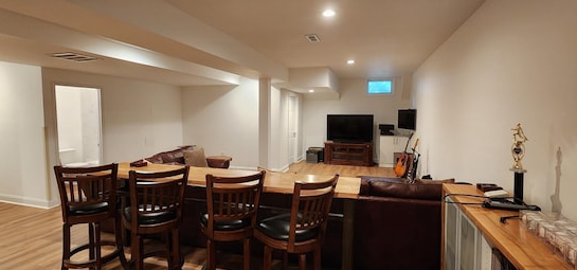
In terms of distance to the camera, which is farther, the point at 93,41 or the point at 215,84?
the point at 215,84

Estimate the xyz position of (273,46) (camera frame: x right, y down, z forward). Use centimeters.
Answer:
(-22, -132, 431)

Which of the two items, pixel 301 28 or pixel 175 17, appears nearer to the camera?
pixel 175 17

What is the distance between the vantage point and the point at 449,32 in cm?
361

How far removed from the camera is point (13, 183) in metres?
4.71

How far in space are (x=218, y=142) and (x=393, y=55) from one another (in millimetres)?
4633

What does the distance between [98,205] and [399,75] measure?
7.48 metres

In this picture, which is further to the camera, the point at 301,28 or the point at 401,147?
the point at 401,147

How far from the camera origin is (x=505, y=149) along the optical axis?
2.17 meters

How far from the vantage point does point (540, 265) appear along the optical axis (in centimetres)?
106

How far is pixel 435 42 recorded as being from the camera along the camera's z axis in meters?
4.15

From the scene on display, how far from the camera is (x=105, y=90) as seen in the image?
547 cm

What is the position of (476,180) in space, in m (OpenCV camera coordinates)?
(1.71, 0.41, 2.70)

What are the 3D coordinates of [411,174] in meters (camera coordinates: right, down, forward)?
(2.48, 0.79, 5.99)

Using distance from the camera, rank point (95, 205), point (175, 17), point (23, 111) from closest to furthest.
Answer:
point (95, 205) < point (175, 17) < point (23, 111)

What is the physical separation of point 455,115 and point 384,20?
1.38 metres

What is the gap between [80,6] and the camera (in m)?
1.92

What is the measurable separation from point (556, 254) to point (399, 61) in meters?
5.06

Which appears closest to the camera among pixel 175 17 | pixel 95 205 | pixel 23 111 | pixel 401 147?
pixel 95 205

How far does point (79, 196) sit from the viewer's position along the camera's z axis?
2165 mm

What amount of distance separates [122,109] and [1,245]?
318 cm

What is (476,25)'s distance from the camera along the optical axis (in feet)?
9.27

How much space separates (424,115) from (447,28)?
2.55 m
